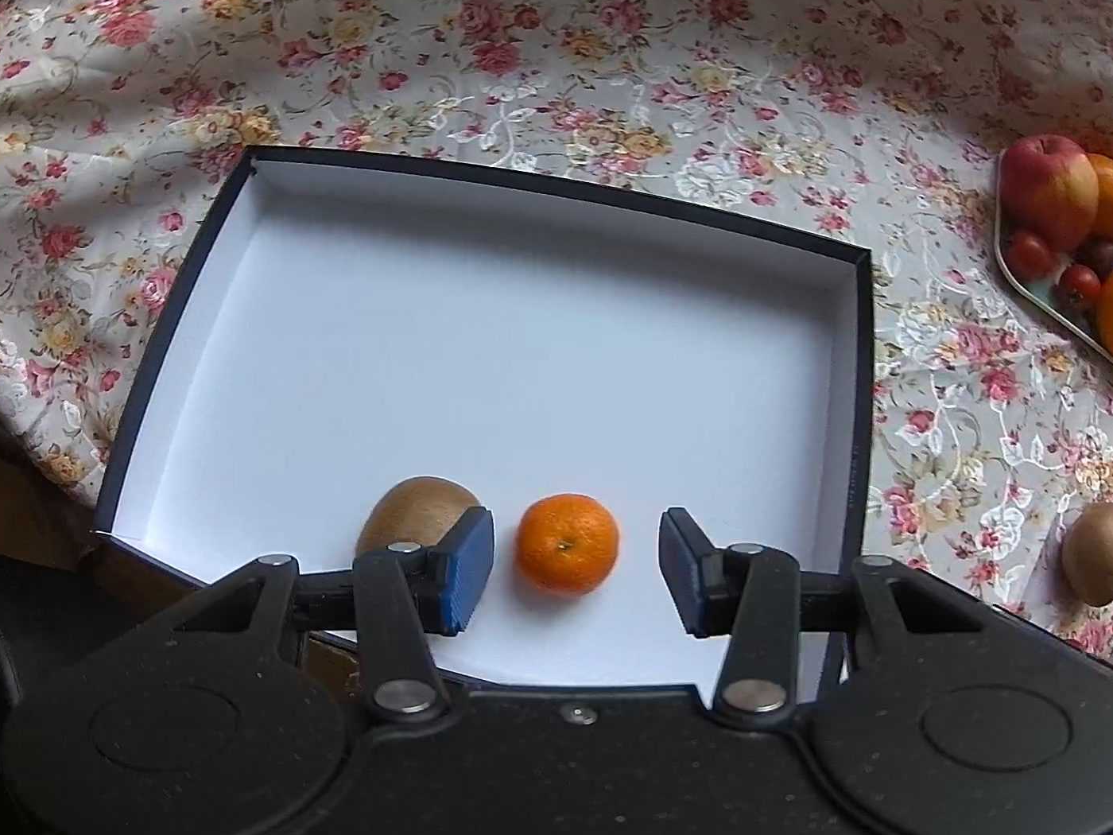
1. What is the direct line distance between the plate at column 1054, row 298 and the box at column 859, row 373?
Options: 211 millimeters | 325 millimeters
211 millimeters
2. What is the distance between the kiwi at column 409, row 512 and the flowered cloth at column 496, row 24, measured point to point?
Options: 298 millimeters | 138 millimeters
298 millimeters
3. Teleop here, how wide is the mandarin so I can set the jaws?
Options: 24 millimeters | 15 millimeters | 40 millimeters | 65 millimeters
40 millimeters
4. If I drew a straight line from the mandarin at column 566, row 545 to the apple at column 1049, row 191, how long would it be?
Options: 191 millimeters | 343 millimeters | 106 millimeters
343 millimeters
